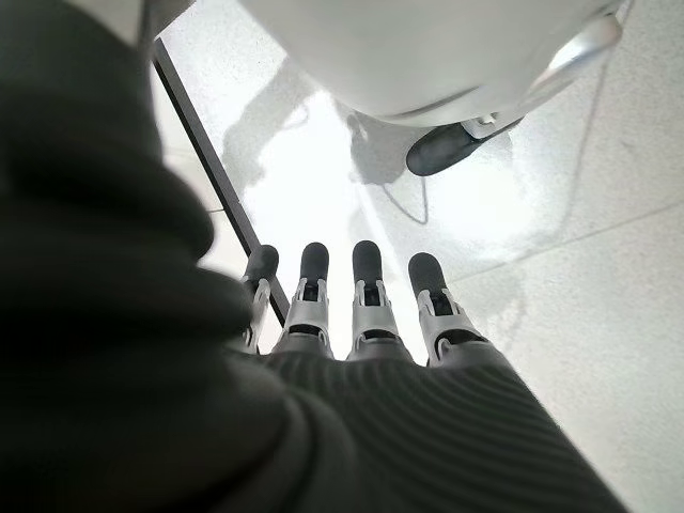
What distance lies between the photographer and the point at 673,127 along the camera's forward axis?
0.421 meters

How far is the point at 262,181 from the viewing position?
627 mm

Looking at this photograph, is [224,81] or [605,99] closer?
[605,99]

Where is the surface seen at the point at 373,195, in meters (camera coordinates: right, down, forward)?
(0.108, -0.117, 0.576)

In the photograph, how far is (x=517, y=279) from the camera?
0.527 m

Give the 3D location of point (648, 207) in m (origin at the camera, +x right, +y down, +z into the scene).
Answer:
(0.482, -0.075, 0.450)

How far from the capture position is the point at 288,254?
638mm

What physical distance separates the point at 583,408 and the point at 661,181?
373 millimetres

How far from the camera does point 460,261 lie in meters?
0.552

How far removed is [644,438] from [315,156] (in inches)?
28.75

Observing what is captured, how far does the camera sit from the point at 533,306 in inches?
20.70

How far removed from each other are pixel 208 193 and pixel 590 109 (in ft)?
2.001

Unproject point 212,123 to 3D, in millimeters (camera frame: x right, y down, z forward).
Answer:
(-204, -273, 639)

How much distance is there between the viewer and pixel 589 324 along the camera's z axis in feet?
1.652

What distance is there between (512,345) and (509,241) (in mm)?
182

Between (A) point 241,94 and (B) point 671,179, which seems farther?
(A) point 241,94

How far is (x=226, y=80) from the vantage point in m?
0.615

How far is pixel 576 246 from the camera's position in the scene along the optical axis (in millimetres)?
490

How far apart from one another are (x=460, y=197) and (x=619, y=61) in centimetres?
26.9

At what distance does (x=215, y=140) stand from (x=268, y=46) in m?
0.199
